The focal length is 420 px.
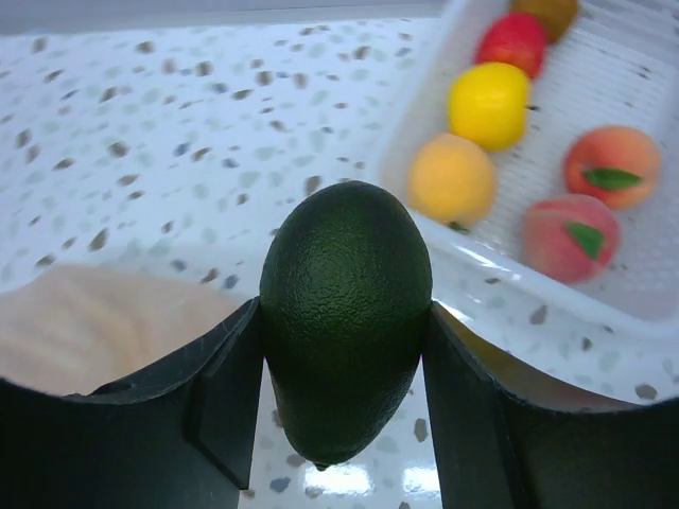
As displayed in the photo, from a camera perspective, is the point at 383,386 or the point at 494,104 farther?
the point at 494,104

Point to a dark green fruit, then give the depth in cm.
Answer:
(345, 276), 12.1 cm

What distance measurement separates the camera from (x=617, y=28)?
42.7 cm

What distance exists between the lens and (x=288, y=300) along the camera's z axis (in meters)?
0.125

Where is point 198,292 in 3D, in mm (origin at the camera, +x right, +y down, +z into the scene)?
(-145, 30, 404)

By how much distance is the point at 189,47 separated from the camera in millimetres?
469

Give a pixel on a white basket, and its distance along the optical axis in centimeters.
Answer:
[499, 270], 29.8 centimeters

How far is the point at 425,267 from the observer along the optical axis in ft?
0.455

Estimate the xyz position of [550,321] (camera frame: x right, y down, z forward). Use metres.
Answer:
(0.189, 0.057, 0.389)

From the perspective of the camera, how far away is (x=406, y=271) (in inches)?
5.07

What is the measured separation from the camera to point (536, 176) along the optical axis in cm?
41.4

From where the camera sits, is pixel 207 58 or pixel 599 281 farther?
pixel 207 58

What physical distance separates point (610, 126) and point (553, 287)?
169mm

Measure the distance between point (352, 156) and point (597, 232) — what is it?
0.236m

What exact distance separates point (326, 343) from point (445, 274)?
0.978 feet

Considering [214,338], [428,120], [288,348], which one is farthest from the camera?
[428,120]

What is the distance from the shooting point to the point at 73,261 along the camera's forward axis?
0.423 metres

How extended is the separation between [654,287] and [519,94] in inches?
8.78

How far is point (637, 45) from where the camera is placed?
0.430 metres
